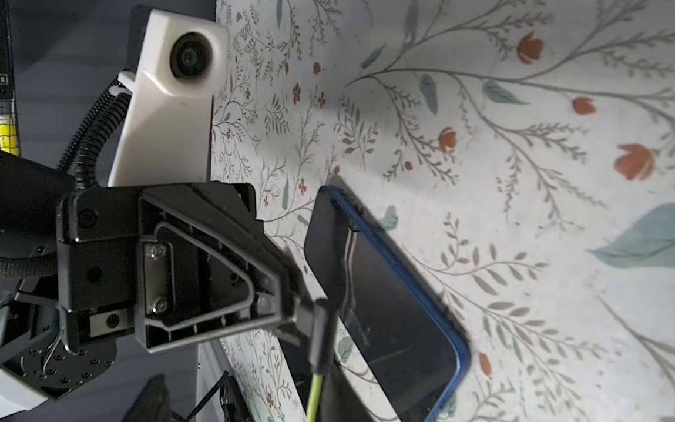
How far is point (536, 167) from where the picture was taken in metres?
0.180

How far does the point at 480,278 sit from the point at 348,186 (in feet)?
0.370

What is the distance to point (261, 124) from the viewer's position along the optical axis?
1.375 ft

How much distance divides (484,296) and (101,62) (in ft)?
1.953

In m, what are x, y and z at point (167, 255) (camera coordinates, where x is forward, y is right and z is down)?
(0.148, -0.068, 0.017)

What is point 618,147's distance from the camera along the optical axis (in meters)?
0.157

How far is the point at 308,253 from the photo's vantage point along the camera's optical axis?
325mm

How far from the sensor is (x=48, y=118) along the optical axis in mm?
518

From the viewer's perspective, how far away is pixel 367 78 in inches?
10.39

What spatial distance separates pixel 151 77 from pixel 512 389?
0.198 metres

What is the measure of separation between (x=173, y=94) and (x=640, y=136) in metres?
0.164

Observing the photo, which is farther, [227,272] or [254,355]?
[254,355]

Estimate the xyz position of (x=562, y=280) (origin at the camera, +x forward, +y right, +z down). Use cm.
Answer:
(17.7, 8.3, 2.4)

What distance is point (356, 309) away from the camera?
0.279 meters

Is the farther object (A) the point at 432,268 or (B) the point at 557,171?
(A) the point at 432,268

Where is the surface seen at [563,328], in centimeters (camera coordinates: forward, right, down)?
(17.9, 8.3, 4.1)

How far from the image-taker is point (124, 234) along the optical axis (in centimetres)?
14.5

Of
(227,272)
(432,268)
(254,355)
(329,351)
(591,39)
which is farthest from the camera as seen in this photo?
(254,355)

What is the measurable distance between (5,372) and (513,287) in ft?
0.892

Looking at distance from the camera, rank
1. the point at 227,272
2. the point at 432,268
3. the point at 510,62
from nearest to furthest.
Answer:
the point at 227,272
the point at 510,62
the point at 432,268

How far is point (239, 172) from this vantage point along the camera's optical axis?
1.604 feet

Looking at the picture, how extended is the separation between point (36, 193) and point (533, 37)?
0.794 feet

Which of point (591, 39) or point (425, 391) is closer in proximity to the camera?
point (591, 39)
